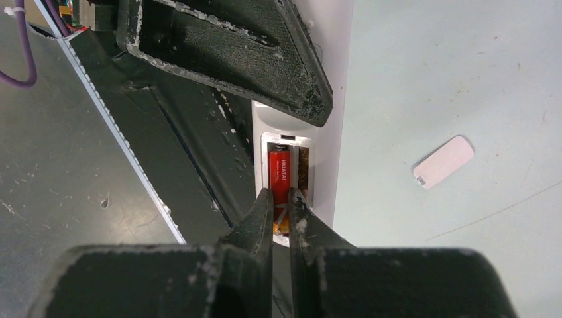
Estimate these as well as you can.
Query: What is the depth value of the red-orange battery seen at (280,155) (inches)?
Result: about 5.4 inches
